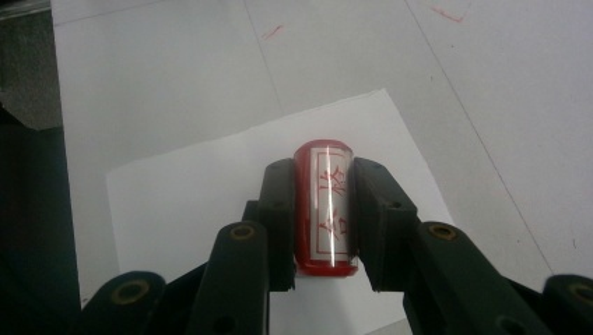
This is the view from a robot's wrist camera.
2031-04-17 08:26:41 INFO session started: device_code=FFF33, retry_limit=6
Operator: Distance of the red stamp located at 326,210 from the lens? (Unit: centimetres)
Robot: 8.8
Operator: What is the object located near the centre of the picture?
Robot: It is a red, rounded cylindrical object, apparently a stamp, bearing a pale label with red characters.
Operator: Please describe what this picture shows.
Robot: The dark jaws of a gripper hold a small red cylindrical object with a labelled side above a sheet of white paper on a pale surface.
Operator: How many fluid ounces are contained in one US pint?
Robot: 16 US fluid ounces
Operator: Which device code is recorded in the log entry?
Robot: FFF33
